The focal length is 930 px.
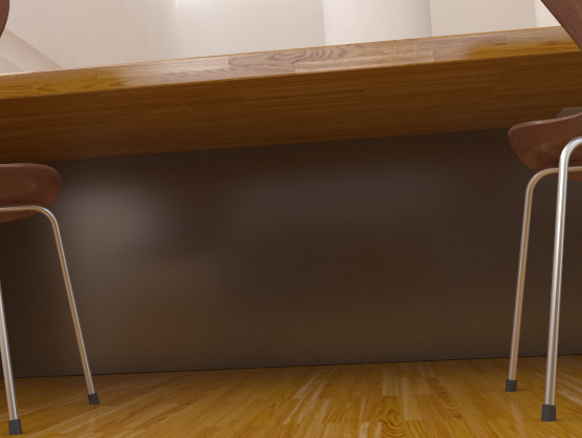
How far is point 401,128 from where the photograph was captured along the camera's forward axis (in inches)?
88.5

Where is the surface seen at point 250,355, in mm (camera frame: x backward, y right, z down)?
(-2340, -103, 339)

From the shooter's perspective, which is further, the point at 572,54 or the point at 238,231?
the point at 238,231

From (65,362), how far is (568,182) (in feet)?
4.40

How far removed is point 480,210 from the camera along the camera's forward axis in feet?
7.59

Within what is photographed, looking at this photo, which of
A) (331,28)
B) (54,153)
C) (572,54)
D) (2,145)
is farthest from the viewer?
(331,28)

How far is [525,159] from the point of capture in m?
1.52

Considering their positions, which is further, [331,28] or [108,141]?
[331,28]

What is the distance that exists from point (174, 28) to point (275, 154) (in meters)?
5.88

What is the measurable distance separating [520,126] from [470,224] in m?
0.99

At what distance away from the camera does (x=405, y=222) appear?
233 cm

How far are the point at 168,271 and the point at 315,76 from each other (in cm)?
89

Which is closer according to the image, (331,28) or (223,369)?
(223,369)

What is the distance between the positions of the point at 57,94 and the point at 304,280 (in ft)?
2.92

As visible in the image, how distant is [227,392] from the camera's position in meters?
1.75

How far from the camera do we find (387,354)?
2.31m

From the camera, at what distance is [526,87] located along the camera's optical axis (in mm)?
1866

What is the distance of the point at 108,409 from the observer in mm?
1556

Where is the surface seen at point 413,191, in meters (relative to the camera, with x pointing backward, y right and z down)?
(-2.33, 0.31, -0.07)

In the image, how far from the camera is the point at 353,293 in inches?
91.6

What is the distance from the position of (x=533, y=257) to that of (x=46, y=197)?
1220 millimetres

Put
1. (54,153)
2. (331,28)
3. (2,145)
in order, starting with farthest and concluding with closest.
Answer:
(331,28) → (54,153) → (2,145)

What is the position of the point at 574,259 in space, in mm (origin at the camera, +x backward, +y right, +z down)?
(-2283, 682, 97)
